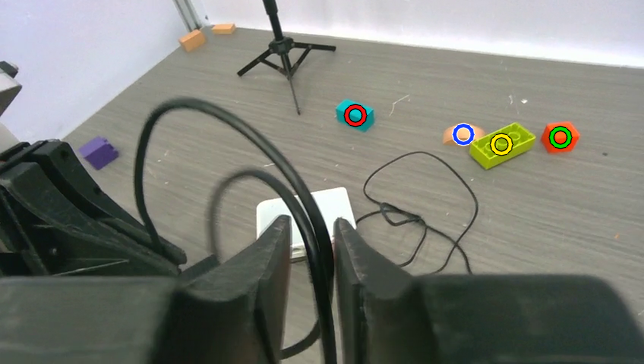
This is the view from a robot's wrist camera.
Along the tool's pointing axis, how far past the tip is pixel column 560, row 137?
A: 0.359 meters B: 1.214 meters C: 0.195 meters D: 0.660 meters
C: 0.195 meters

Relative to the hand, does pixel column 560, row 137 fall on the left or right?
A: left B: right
B: right

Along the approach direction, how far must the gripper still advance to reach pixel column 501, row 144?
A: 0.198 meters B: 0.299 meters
A: 0.198 meters

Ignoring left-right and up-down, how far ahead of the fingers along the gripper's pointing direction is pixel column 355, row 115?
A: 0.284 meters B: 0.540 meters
A: 0.284 meters

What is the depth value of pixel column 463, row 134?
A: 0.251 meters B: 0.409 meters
B: 0.409 meters

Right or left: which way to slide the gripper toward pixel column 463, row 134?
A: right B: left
A: right

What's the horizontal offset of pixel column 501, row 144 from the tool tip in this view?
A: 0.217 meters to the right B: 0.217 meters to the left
A: 0.217 meters to the right

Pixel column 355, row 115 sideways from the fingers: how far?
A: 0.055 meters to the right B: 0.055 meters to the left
A: 0.055 meters to the right

